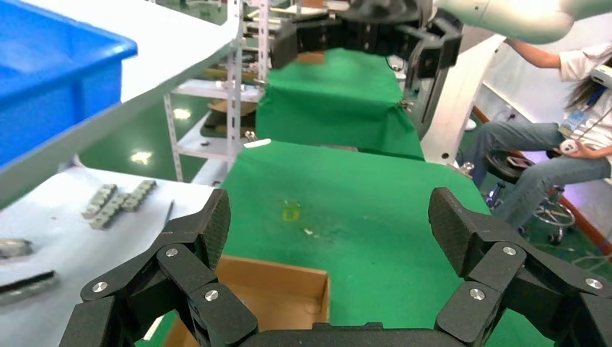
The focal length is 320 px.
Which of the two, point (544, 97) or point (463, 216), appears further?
point (544, 97)

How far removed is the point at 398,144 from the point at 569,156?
0.95m

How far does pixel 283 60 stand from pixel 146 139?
2.23 meters

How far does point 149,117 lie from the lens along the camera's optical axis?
2453mm

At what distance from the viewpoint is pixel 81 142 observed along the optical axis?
27.7 cm

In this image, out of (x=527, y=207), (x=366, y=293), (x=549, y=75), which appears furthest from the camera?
(x=549, y=75)

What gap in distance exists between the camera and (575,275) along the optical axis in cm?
9.3

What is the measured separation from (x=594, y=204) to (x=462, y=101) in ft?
3.50

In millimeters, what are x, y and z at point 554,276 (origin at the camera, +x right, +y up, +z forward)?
(75, -30, 94)

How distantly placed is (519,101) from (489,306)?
10.960ft

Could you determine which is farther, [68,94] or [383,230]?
[383,230]

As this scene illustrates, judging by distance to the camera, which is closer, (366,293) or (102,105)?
(102,105)

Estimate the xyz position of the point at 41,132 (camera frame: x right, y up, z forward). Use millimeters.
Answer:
(-201, 34, 236)

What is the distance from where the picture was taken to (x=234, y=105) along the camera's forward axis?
0.73 meters

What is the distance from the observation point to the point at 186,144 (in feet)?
5.09

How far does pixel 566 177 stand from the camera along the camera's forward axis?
1.51 meters

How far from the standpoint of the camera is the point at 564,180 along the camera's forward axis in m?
1.50

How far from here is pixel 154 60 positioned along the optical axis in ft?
1.46

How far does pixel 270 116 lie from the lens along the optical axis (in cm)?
128.8

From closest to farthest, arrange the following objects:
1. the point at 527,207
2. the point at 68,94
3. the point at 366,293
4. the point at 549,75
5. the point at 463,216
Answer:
the point at 463,216 < the point at 68,94 < the point at 366,293 < the point at 527,207 < the point at 549,75

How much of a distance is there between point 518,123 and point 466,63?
51.1 cm

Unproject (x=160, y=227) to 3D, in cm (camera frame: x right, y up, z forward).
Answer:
(-33.1, -11.3, 70.8)

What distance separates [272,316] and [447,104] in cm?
174.2
